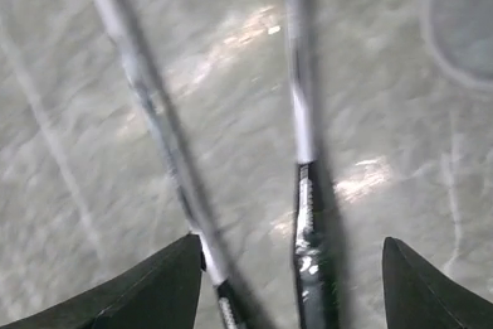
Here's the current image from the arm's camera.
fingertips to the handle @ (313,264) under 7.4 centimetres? No.
